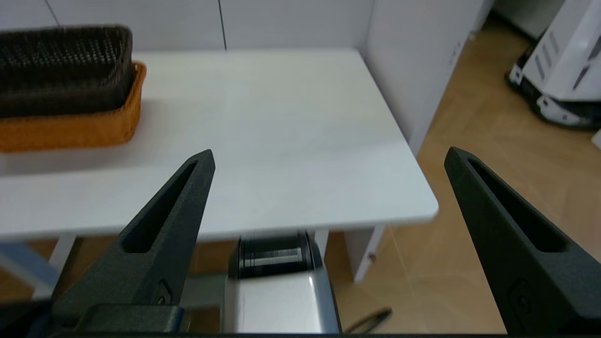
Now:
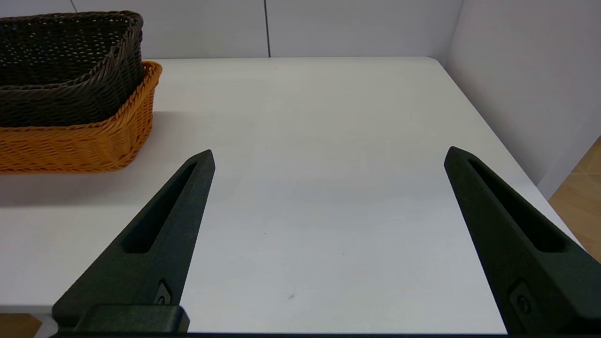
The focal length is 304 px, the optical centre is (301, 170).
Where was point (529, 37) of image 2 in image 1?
[404, 43]
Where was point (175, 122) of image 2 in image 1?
[160, 107]
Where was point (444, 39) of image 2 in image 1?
[363, 34]
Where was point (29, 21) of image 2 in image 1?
[38, 34]
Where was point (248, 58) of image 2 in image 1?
[209, 49]
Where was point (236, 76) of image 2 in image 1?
[201, 67]
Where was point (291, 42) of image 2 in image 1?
[244, 36]
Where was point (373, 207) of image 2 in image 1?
[303, 159]
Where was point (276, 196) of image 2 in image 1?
[240, 156]
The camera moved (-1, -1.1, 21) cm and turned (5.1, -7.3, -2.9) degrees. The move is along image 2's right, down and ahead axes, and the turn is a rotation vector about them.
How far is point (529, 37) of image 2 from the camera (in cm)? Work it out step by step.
In image 1: (404, 43)
Lens distortion: small
With the camera's turn undone = (404, 43) rotated by (-5.1, 7.3, 2.9) degrees = (451, 74)
Parallax in x = 451 - 529 = -78 px
Pixels from centre = 451 - 301 = 150 px
Depth = (focal length * move right - pixels from centre * move ahead) / parallax = (304 * (-1) - 150 * 21) / (-78) = (-304 - 3150) / (-78) = -3454 / (-78) = 44.3 cm
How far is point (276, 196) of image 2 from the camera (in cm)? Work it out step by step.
In image 1: (240, 156)
Lens distortion: small
With the camera's turn undone = (240, 156) rotated by (-5.1, 7.3, 2.9) degrees = (280, 181)
Parallax in y = 181 - 196 = -15 px
Pixels from centre = 181 - 170 = 11 px
Depth = (focal length * move down - pixels from centre * move ahead) / parallax = (304 * (-1.1) - 11 * 21) / (-15) = (-334.4 - 231) / (-15) = -565.4 / (-15) = 37.7 cm
